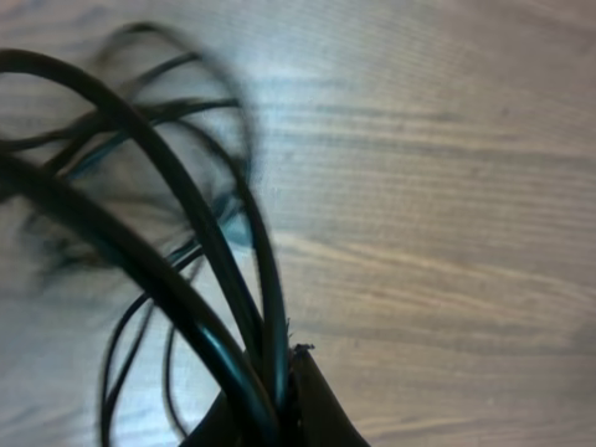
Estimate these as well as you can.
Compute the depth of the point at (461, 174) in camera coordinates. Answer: 13.7 in
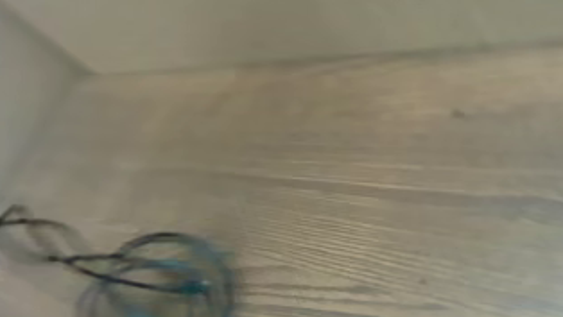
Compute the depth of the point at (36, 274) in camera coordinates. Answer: 33.7 in
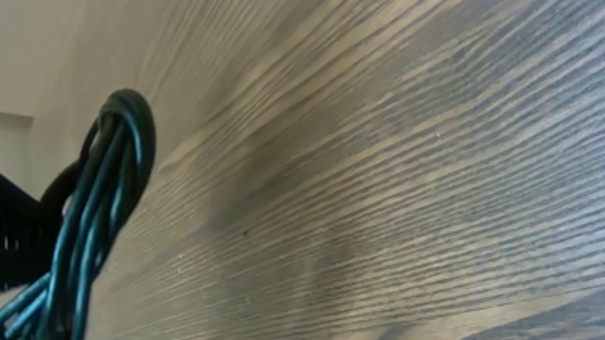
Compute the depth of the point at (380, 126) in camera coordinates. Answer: 8.7 in
